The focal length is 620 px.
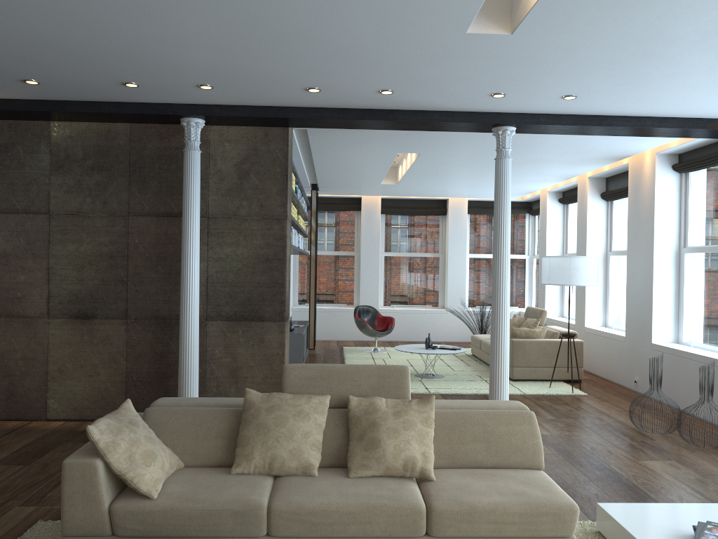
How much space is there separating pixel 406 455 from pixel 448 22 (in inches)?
98.6

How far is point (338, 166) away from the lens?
29.7ft

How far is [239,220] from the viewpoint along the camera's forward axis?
6081mm

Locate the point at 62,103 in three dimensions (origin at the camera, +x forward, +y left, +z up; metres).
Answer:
(5.59, 2.67, 1.49)

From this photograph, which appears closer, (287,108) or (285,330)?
(287,108)

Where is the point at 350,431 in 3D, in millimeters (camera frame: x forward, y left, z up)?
(3605, 47, -937)

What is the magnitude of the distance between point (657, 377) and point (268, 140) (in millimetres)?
4431

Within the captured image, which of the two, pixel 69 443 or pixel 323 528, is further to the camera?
pixel 69 443

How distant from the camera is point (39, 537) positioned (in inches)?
136

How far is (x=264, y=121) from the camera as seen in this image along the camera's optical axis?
5811 mm

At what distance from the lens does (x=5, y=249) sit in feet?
19.7

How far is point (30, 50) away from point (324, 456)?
11.1ft

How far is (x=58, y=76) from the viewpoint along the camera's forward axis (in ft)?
15.9

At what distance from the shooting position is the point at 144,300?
19.9 feet

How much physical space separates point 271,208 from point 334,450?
121 inches

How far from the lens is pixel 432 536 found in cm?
310

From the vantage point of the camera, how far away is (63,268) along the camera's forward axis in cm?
602

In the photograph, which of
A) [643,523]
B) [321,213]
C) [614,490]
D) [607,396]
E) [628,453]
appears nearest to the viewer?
[643,523]

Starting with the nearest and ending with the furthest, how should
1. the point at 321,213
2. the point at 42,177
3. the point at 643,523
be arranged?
the point at 643,523, the point at 42,177, the point at 321,213

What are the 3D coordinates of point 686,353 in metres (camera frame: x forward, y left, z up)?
(6.89, -3.63, -0.93)

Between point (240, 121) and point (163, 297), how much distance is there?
1.85m

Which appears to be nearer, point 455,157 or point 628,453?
point 628,453

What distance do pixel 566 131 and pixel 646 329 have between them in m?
3.15
